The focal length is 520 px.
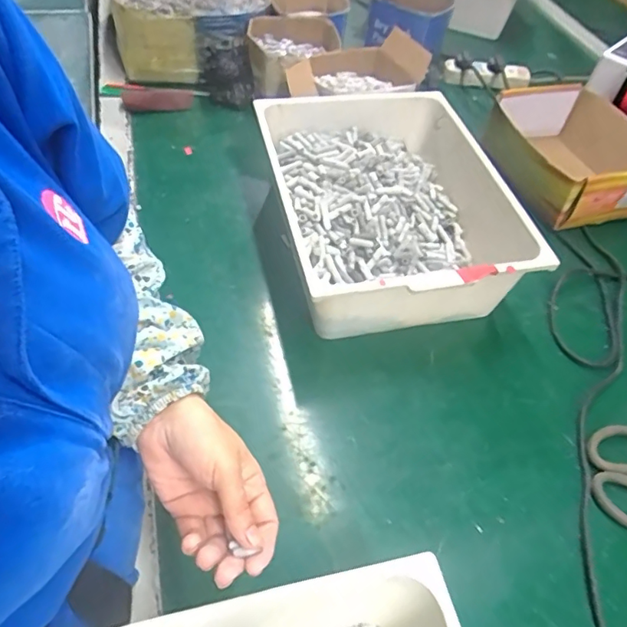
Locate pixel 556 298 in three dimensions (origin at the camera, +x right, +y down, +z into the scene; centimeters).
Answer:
(32.3, -2.0, 69.4)

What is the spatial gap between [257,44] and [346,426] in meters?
0.65

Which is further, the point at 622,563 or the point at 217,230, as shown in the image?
the point at 217,230

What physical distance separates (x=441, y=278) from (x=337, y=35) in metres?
0.57

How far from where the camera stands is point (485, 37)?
1223 millimetres

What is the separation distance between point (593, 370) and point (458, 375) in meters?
0.16

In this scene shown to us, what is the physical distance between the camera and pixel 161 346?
0.36 m

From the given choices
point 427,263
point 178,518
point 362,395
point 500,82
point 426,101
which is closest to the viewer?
point 178,518

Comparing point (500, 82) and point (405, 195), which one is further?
point (500, 82)

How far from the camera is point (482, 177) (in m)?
0.69

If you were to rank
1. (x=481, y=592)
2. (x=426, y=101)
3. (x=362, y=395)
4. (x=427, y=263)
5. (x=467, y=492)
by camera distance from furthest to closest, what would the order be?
(x=426, y=101), (x=427, y=263), (x=362, y=395), (x=467, y=492), (x=481, y=592)

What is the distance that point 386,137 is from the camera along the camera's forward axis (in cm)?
78.8

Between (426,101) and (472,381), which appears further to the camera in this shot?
(426,101)

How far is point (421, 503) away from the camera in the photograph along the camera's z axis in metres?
0.51

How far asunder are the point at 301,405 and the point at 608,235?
55.7cm

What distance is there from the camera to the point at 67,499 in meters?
0.23

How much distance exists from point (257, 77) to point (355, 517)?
0.71 m

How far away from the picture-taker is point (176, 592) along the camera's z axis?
444 millimetres

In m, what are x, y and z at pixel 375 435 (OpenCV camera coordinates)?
(0.066, 0.130, 0.552)

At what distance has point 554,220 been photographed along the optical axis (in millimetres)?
767

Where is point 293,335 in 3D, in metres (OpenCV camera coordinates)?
(-0.025, 0.027, 0.632)

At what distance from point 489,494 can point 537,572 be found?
0.08m

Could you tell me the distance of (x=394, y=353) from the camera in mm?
618
